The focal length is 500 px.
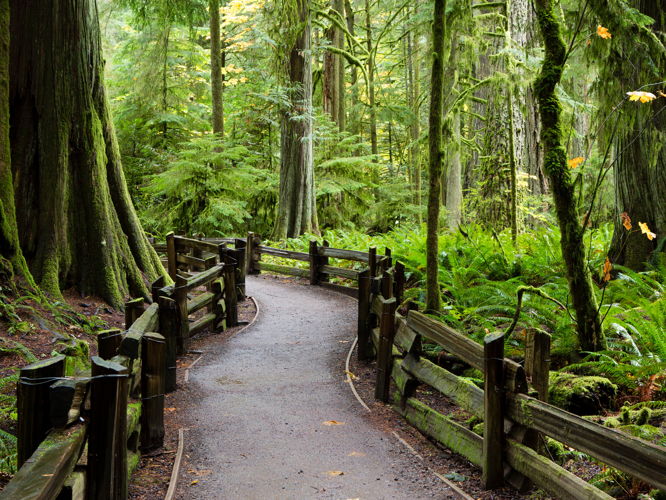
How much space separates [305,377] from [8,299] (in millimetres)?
3883

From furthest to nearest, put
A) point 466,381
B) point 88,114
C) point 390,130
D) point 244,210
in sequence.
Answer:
1. point 390,130
2. point 244,210
3. point 88,114
4. point 466,381

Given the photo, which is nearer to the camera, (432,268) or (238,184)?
(432,268)

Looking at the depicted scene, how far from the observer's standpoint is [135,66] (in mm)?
23884

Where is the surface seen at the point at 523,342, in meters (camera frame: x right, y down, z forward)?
(2.54, 1.23, 6.60)

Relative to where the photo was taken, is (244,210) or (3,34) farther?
(244,210)

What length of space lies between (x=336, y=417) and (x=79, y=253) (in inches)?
204

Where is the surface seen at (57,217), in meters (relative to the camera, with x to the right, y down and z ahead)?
(-4.25, -0.50, 7.68)

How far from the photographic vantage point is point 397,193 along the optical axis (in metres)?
20.7

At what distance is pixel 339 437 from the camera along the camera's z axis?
4906 mm

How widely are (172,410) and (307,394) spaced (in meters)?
1.58

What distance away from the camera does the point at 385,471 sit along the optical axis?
13.9 feet

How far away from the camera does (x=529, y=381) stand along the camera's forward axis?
470 centimetres

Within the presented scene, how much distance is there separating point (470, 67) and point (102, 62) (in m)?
6.88

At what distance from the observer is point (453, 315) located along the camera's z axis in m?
7.50

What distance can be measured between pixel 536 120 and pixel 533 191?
79.3 inches

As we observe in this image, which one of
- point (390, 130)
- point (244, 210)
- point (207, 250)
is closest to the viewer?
point (207, 250)

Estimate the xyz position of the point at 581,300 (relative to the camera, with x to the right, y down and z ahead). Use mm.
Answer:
(2649, 543, 5286)

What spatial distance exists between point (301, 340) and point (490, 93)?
8096 millimetres

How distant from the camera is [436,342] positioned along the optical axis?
488 centimetres

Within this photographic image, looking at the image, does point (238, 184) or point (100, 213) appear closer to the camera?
point (100, 213)

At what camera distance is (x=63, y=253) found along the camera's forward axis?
25.3 ft

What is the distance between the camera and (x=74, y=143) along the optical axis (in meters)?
8.04
